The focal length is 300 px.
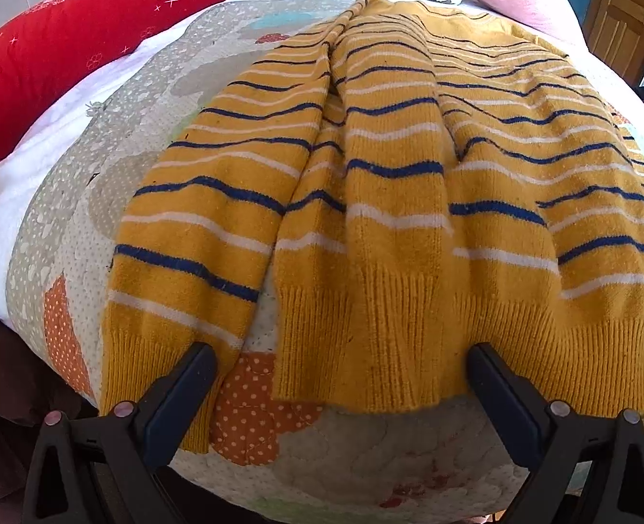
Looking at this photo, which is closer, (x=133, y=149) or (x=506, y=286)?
(x=506, y=286)

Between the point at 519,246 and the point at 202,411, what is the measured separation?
0.143 meters

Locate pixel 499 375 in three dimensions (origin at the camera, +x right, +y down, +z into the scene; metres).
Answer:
(0.055, 0.036, 0.076)

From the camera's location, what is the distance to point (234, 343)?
0.373 feet

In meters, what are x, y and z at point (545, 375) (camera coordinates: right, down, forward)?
(0.084, 0.044, 0.082)

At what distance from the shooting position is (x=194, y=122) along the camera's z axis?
0.548 feet

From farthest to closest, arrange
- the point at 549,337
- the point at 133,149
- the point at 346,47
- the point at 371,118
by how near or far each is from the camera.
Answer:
the point at 133,149
the point at 346,47
the point at 371,118
the point at 549,337

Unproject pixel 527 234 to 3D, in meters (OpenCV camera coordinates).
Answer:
(0.083, -0.011, 0.099)

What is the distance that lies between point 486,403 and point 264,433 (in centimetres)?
8.5

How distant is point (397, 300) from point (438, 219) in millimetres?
28

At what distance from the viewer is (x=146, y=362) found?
0.326ft

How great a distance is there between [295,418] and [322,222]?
0.260ft

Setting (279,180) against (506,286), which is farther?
(279,180)

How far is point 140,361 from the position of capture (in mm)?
99

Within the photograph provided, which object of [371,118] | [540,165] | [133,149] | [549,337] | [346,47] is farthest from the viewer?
[133,149]

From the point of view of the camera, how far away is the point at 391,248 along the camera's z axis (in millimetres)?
88

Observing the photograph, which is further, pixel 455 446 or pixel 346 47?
pixel 346 47

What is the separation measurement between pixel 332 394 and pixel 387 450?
0.123ft

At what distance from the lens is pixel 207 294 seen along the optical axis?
112mm

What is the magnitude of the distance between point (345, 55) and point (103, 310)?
0.216m

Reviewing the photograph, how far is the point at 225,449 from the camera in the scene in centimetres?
10.4

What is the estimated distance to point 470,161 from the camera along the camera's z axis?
0.116 meters

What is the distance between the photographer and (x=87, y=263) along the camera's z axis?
13.9 cm
